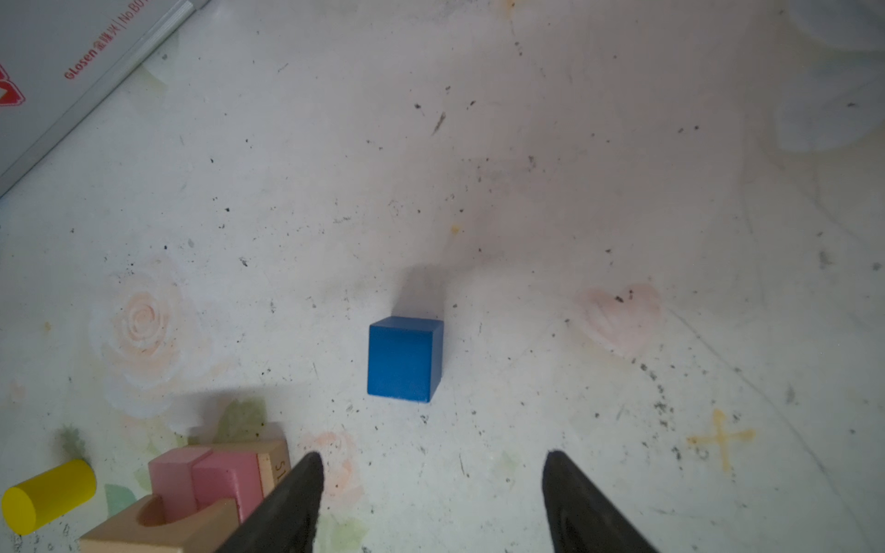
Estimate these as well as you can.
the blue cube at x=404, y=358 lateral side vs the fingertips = left
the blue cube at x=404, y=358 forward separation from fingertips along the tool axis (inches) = 2
